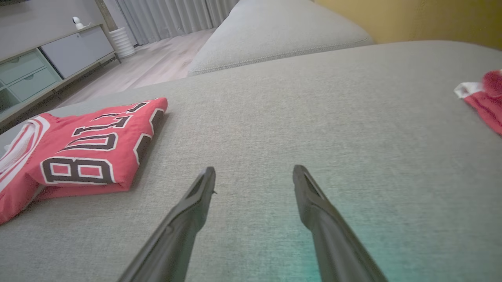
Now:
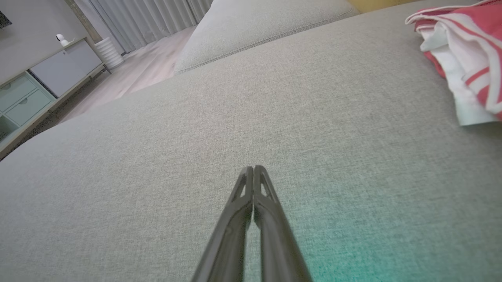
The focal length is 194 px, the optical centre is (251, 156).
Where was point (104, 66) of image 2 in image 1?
[115, 55]
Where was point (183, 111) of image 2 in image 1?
[199, 113]
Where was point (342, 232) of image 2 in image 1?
hidden
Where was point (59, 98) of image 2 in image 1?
[65, 79]
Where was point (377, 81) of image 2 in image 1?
[391, 112]
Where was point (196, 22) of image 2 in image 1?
[212, 25]
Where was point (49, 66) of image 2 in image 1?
[60, 47]
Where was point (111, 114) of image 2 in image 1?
[124, 104]
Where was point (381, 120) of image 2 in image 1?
[394, 150]
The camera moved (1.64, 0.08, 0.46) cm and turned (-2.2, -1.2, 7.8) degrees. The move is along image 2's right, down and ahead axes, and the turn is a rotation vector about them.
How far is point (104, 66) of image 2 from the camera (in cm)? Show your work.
Same point in image 1: (115, 55)
Lens distortion: small
Without the rotation = (115, 55) rotated by (2.2, 1.2, -7.8) degrees = (106, 66)
Parallax in x = 106 - 104 = 2 px, too small to triangulate
Estimated depth: about 249.8 cm
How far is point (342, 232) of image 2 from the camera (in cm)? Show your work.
Same point in image 1: hidden, so can't triangulate
Estimated depth: about 10.8 cm
